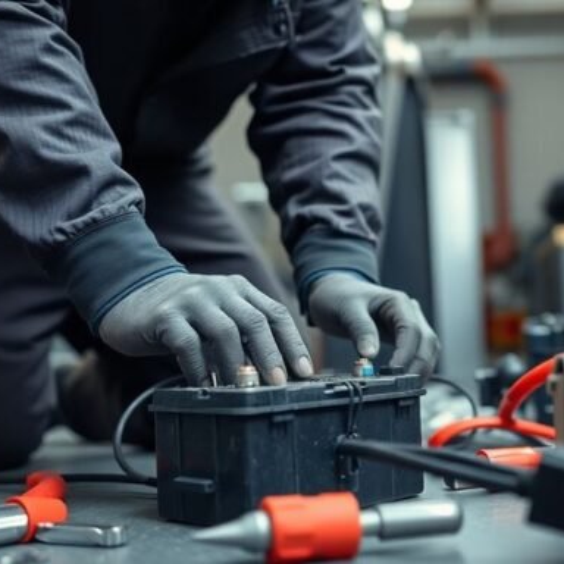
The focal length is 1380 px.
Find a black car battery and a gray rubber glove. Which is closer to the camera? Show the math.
Black car battery: at (279, 442), depth: about 101.5 cm
Gray rubber glove: at (207, 325), depth: about 113.1 cm
Depths: 101.5 < 113.1
Closer: black car battery
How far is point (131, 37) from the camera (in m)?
1.524
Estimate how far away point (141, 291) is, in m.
1.184
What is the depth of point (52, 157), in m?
1.209
